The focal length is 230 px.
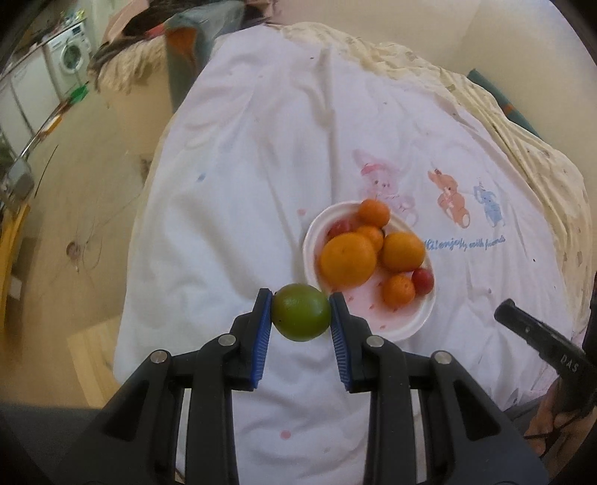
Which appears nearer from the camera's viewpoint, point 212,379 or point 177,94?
point 212,379

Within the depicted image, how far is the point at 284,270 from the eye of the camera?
0.255 m

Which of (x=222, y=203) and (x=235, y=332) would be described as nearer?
(x=235, y=332)

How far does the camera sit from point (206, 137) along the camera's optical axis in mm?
297

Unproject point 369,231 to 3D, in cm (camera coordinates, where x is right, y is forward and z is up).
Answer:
(8.9, 28.4, 1.0)

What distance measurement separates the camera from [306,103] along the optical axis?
1.342 ft

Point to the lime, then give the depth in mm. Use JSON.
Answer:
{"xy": [300, 317], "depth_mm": 109}

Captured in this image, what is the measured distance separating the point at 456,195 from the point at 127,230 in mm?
1048

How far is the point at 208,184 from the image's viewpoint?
10.05 inches

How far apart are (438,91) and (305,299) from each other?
105.2 centimetres

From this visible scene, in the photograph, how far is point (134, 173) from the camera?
810 mm

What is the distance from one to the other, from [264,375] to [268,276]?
0.347 feet

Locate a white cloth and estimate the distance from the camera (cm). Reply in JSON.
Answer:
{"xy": [243, 168], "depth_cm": 29.7}

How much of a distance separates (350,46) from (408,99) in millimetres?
362

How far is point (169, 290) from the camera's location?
212 mm

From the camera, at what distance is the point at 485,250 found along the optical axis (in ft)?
1.166

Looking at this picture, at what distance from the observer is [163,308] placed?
205mm

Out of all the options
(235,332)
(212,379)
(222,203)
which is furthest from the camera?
(222,203)

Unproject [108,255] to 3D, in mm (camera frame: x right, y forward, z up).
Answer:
(-733, 653, -61)

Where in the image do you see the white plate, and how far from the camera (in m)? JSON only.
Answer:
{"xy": [409, 328], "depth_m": 0.243}
